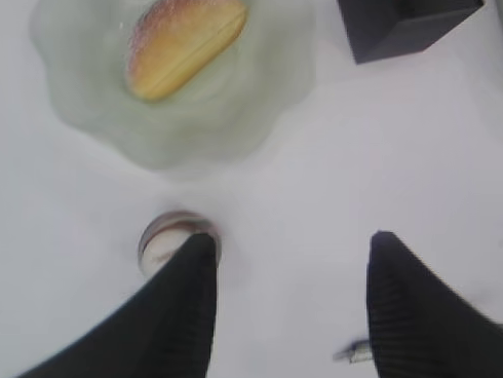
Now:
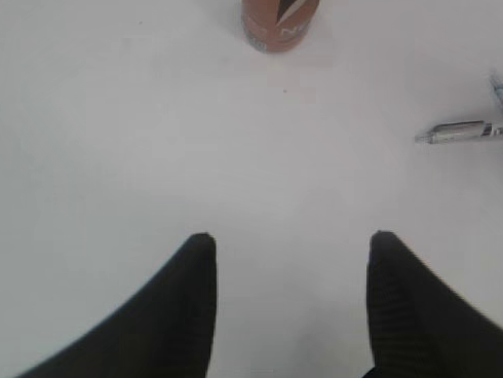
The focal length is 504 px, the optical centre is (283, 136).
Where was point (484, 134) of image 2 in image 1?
hidden
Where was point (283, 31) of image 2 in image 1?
hidden
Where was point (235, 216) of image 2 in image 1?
out of view
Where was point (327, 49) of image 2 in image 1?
[236, 272]
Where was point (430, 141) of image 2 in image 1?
[350, 360]
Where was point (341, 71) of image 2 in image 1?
[251, 295]
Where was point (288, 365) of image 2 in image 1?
out of view
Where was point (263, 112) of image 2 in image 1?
hidden
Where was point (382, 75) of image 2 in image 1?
[294, 295]
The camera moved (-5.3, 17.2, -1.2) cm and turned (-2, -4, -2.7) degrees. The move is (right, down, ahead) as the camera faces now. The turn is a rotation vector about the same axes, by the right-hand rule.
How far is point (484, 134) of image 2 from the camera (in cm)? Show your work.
Same point in image 1: hidden, so can't triangulate
Depth ≈ 44.0 cm
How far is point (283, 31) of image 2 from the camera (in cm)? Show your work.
Same point in image 1: hidden, so can't triangulate
Depth ≈ 37.0 cm
